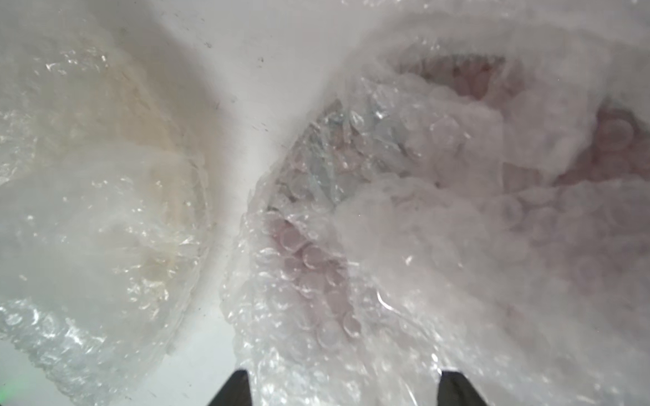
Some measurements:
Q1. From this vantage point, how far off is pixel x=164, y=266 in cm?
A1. I'd estimate 17.3 cm.

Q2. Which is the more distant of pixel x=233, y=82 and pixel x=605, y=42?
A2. Pixel x=233, y=82 is more distant.

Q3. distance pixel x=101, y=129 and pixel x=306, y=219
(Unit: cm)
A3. Best guess: 9.7 cm.

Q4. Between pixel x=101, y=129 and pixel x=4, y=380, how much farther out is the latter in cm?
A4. Roughly 11.6 cm.

